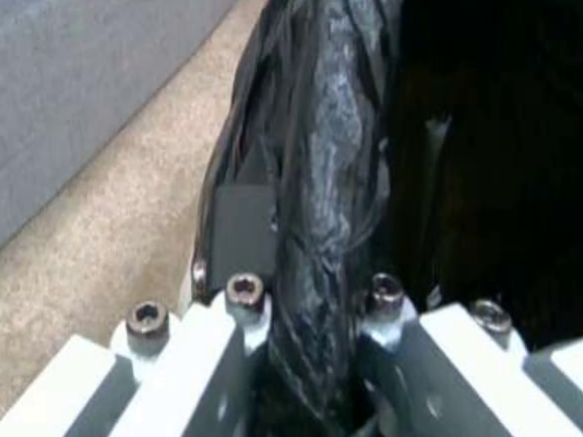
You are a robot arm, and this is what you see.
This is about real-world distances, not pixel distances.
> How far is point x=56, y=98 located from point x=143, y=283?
About 0.17 meters apart.
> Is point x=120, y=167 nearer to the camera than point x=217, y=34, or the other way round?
point x=120, y=167
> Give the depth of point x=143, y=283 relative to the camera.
It's roughly 0.48 meters from the lens.
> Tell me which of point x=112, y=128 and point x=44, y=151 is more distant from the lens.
Point x=112, y=128, by depth.
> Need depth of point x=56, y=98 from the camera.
That's 0.46 meters.
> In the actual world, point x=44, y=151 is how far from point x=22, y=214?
About 0.05 meters.
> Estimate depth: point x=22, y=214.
Point x=22, y=214 sits about 0.47 meters away.
